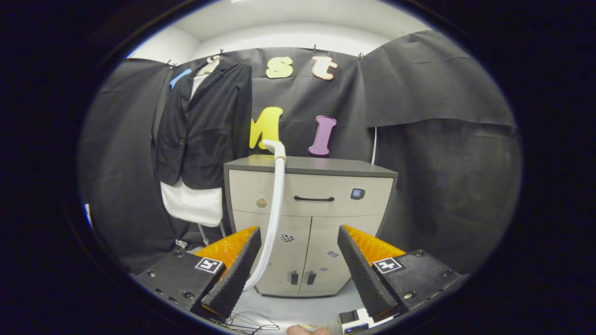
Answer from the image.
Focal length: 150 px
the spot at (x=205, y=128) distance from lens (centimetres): 43.6
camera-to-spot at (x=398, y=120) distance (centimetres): 65.2
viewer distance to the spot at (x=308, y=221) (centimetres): 44.5
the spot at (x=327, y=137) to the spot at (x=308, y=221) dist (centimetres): 73.8
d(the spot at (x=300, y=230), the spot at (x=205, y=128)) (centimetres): 51.1
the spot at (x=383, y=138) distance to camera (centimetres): 86.7
